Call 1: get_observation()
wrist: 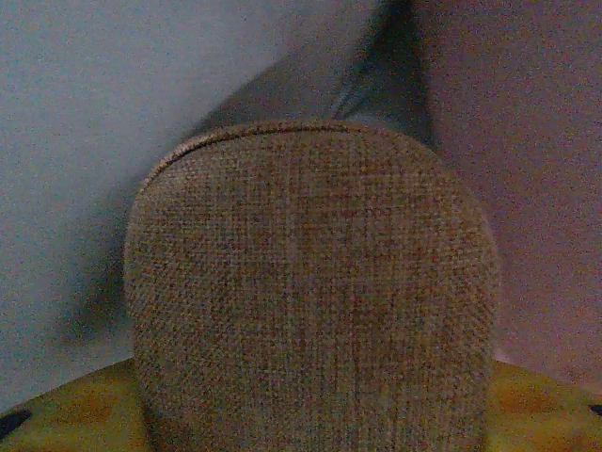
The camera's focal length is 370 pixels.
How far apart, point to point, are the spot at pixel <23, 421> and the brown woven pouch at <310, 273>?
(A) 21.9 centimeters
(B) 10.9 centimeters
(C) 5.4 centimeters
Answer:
C
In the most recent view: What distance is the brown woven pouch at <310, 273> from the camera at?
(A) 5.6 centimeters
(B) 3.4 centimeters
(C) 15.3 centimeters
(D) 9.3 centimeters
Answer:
A
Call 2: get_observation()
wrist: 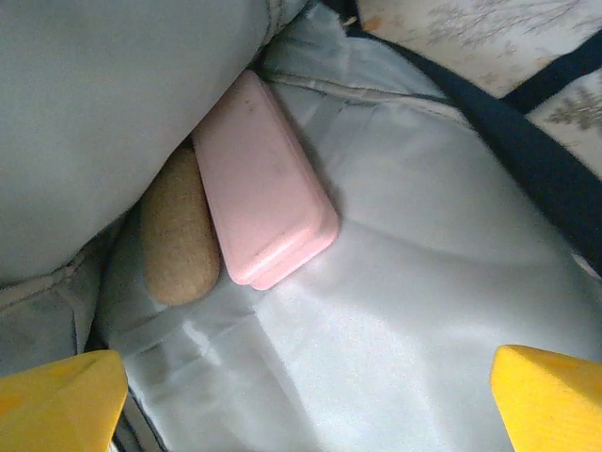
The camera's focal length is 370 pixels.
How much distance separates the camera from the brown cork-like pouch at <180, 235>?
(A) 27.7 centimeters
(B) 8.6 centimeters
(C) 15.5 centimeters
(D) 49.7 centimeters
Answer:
A
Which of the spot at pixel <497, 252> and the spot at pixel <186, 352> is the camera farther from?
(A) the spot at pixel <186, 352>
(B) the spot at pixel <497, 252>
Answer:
A
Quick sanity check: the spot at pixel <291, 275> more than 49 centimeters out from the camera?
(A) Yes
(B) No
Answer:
B
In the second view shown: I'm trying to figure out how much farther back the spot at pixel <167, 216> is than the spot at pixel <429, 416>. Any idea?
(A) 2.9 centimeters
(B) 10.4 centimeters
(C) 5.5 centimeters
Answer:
B
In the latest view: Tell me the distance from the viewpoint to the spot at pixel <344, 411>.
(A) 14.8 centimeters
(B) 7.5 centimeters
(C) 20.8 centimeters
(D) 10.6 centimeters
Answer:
C
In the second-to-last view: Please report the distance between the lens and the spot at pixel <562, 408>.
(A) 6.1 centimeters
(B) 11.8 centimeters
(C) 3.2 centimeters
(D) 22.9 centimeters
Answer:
A
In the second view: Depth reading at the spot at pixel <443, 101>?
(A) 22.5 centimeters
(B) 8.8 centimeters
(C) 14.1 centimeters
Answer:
A
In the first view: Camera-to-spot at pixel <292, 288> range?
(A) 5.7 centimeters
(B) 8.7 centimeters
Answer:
A
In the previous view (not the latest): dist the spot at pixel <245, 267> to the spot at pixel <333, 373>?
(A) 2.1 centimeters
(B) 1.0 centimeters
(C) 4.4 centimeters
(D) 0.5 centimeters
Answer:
A
